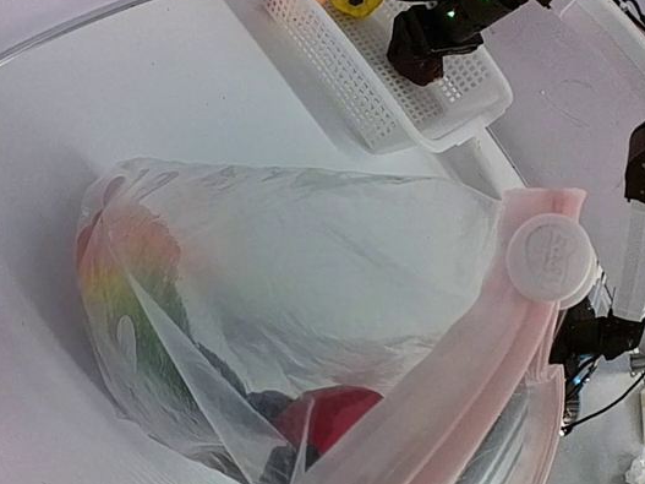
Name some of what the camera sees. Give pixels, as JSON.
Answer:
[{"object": "bag", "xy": [282, 268]}]

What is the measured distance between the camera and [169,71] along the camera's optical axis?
414mm

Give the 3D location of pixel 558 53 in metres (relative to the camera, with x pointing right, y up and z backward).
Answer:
(0.367, 0.288, -0.529)

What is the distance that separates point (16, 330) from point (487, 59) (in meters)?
0.654

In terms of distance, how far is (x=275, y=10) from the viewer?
18.78 inches

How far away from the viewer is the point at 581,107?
0.552 m

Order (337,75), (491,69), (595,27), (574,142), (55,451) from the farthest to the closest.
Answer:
(574,142) > (491,69) > (337,75) > (595,27) > (55,451)

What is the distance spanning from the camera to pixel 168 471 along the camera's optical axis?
30.7cm

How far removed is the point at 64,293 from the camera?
0.309 m

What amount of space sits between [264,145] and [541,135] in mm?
478

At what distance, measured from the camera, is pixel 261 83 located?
465 millimetres

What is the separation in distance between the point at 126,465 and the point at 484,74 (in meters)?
0.637

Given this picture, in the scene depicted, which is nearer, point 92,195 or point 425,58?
point 92,195

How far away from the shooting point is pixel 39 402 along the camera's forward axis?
0.273 meters

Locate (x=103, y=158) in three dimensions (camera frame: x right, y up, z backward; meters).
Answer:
(-0.208, 0.081, -0.356)

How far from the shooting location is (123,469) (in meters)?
0.289

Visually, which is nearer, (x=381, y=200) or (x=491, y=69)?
(x=381, y=200)

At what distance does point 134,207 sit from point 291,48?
303 mm
